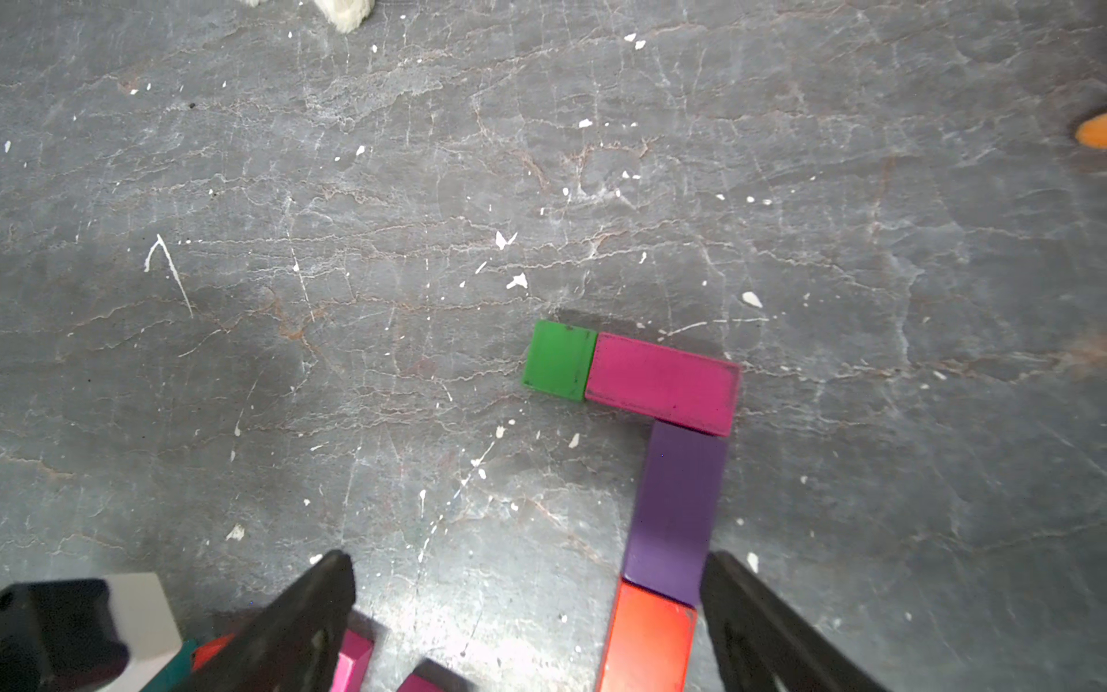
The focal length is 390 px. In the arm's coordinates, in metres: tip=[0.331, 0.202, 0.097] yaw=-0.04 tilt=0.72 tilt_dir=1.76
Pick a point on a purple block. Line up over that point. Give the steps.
Purple block: at (686, 457)
Spot straight below the gripper: (571, 512)
Gap right in the image: about 0.048 m
Gap up in the image: about 0.023 m
Image right, in the arm's axes = (cos(yaw), sin(yaw)) = (cos(-0.04), sin(-0.04)) = (0.999, -0.040)
Image up, in the arm's axes = (-sin(yaw), cos(yaw)) = (0.040, 0.999)
Move = gap right * image right + gap up * image up = 0.048 * (0.999, -0.040) + 0.023 * (0.040, 0.999) = (0.049, 0.021) m
Target = tip + move = (0.331, 0.202) + (0.049, 0.021) = (0.380, 0.223) m
Length of the move = sqrt(0.049^2 + 0.021^2) = 0.053 m
Lined up to begin with (within 0.02 m)? 0.053 >= 0.02, so no
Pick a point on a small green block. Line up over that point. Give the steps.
Small green block: at (559, 358)
Spot straight below the gripper: (571, 512)
Gap right in the image: about -0.004 m
Gap up in the image: about 0.063 m
Image right, in the arm's axes = (cos(yaw), sin(yaw)) = (cos(-0.04), sin(-0.04)) = (0.999, -0.040)
Image up, in the arm's axes = (-sin(yaw), cos(yaw)) = (0.040, 0.999)
Move = gap right * image right + gap up * image up = -0.004 * (0.999, -0.040) + 0.063 * (0.040, 0.999) = (-0.001, 0.063) m
Target = tip + move = (0.331, 0.202) + (-0.001, 0.063) = (0.330, 0.265) m
Length of the move = sqrt((-0.001)^2 + 0.063^2) = 0.063 m
Lined up to begin with (within 0.02 m)? 0.063 >= 0.02, so no
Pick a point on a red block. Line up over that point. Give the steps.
Red block: at (674, 385)
Spot straight below the gripper: (571, 512)
Gap right in the image: about 0.046 m
Gap up in the image: about 0.051 m
Image right, in the arm's axes = (cos(yaw), sin(yaw)) = (cos(-0.04), sin(-0.04)) = (0.999, -0.040)
Image up, in the arm's axes = (-sin(yaw), cos(yaw)) = (0.040, 0.999)
Move = gap right * image right + gap up * image up = 0.046 * (0.999, -0.040) + 0.051 * (0.040, 0.999) = (0.048, 0.049) m
Target = tip + move = (0.331, 0.202) + (0.048, 0.049) = (0.379, 0.251) m
Length of the move = sqrt(0.048^2 + 0.049^2) = 0.069 m
Lined up to begin with (within 0.02 m)? 0.069 >= 0.02, so no
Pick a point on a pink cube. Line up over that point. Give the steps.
Pink cube: at (355, 652)
Spot straight below the gripper: (571, 512)
Gap right in the image: about -0.098 m
Gap up in the image: about -0.058 m
Image right, in the arm's axes = (cos(yaw), sin(yaw)) = (cos(-0.04), sin(-0.04)) = (0.999, -0.040)
Image up, in the arm's axes = (-sin(yaw), cos(yaw)) = (0.040, 0.999)
Move = gap right * image right + gap up * image up = -0.098 * (0.999, -0.040) + (-0.058) * (0.040, 0.999) = (-0.100, -0.054) m
Target = tip + move = (0.331, 0.202) + (-0.100, -0.054) = (0.231, 0.148) m
Length of the move = sqrt((-0.100)^2 + (-0.054)^2) = 0.114 m
Lined up to begin with (within 0.02 m)? 0.114 >= 0.02, so no
